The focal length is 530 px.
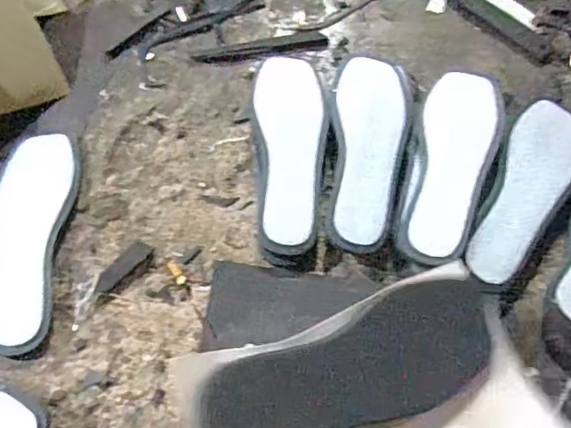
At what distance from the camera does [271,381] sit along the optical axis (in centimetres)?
37.0

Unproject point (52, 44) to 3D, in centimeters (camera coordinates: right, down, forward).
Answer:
(-30.0, -21.9, 67.8)

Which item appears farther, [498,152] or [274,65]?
[274,65]

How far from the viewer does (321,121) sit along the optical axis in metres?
0.600

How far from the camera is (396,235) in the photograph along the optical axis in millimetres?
553

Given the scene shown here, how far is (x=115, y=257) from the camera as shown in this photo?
22.73 inches

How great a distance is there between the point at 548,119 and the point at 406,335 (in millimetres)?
330

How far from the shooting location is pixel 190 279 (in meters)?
0.577

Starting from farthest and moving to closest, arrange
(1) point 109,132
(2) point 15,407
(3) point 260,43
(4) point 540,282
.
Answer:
(3) point 260,43 > (1) point 109,132 > (4) point 540,282 > (2) point 15,407

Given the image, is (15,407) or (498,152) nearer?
(15,407)

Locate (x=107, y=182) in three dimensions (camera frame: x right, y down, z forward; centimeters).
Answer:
(-20.5, -3.6, 60.4)

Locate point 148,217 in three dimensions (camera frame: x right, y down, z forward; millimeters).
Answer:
(-157, 4, 600)

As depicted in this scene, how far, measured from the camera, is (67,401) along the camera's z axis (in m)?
0.515

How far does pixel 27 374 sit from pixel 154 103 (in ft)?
1.112

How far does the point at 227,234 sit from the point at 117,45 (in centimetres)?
29.6

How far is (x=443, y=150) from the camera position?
58.2 cm

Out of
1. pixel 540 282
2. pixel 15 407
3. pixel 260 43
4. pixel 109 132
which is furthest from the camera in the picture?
pixel 260 43

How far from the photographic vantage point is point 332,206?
570 millimetres

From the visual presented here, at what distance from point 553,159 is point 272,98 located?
320mm

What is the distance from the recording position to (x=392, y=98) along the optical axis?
618 millimetres

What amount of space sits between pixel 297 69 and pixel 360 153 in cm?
13.4

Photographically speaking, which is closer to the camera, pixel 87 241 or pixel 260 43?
pixel 87 241

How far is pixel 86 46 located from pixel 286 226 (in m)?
0.361
